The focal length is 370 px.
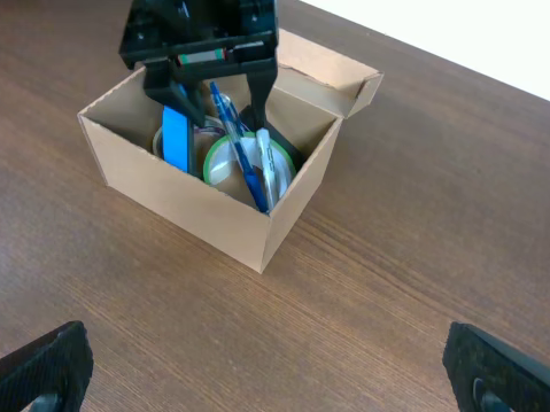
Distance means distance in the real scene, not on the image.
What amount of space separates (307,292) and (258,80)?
0.649 ft

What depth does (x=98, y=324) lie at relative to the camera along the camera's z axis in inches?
12.54

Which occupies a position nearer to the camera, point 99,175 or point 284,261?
point 284,261

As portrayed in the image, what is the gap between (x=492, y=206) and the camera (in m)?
0.436

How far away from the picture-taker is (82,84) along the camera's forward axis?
18.86 inches

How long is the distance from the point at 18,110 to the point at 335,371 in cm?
46.0

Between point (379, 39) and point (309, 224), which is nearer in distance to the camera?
point (309, 224)

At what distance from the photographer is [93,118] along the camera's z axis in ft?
1.074

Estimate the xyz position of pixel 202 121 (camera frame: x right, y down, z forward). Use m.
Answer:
(-0.062, -0.073, 0.318)

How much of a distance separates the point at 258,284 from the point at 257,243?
0.185ft

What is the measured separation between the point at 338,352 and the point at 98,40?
1.722 ft

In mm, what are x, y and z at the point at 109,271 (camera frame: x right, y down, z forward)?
(-154, 61, 345)

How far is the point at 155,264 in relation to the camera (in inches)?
13.92

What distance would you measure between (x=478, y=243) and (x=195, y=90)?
0.332m

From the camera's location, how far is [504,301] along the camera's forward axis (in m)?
0.370

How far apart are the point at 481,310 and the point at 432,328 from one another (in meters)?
0.058

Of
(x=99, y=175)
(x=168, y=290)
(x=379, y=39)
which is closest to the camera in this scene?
(x=168, y=290)

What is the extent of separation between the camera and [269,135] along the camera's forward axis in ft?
1.147

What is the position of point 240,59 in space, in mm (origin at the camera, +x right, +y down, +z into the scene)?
(-23, -98, 248)

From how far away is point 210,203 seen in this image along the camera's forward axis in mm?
307

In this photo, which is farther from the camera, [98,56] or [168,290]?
[98,56]

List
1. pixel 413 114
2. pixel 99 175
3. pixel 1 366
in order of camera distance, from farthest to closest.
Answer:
pixel 413 114 → pixel 99 175 → pixel 1 366

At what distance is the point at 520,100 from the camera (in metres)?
0.556
